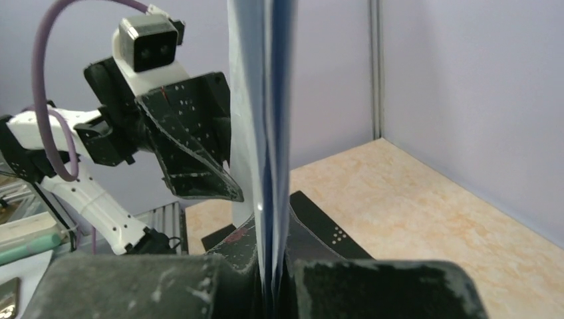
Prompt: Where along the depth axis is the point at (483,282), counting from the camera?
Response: 51.9 centimeters

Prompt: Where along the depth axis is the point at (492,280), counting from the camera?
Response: 52.0 centimeters

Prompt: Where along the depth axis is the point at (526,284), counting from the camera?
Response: 50.4 centimeters

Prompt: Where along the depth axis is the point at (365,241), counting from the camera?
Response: 64.9 centimeters

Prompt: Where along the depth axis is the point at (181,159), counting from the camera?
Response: 26.1 centimeters

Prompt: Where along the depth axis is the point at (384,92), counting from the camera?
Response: 94.1 centimeters

